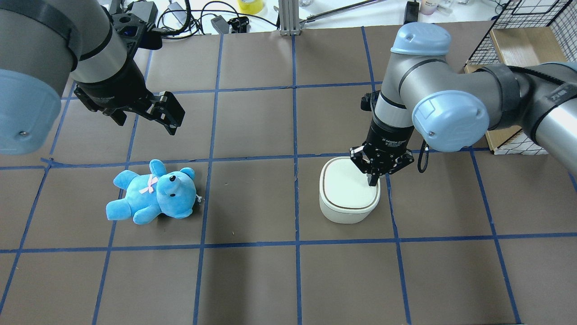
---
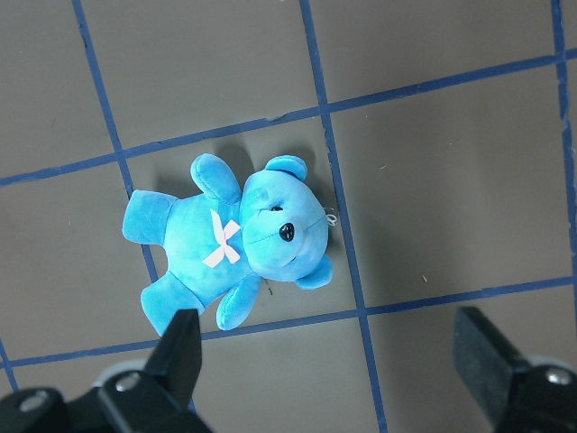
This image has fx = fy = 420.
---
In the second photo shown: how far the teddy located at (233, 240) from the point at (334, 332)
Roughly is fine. Approximately 6 inches.
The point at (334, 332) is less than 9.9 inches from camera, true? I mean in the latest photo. Nope.
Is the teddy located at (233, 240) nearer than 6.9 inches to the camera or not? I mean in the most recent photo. Nope.
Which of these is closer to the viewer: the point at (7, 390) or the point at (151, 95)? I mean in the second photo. The point at (151, 95).
